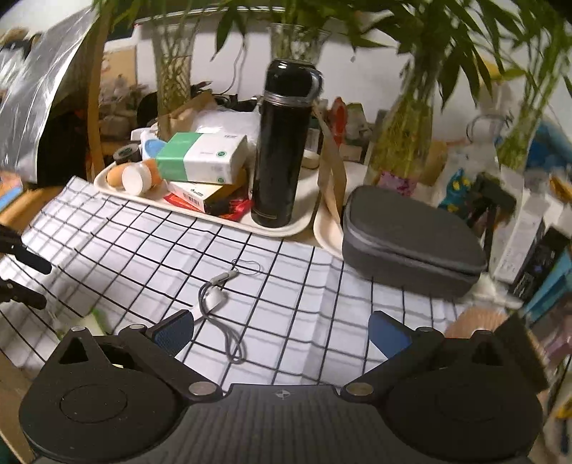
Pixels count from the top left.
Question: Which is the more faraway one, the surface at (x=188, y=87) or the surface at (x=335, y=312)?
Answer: surface at (x=188, y=87)

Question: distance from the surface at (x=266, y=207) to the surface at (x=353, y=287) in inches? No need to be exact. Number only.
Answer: 7

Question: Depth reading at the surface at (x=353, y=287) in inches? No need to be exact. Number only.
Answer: 14

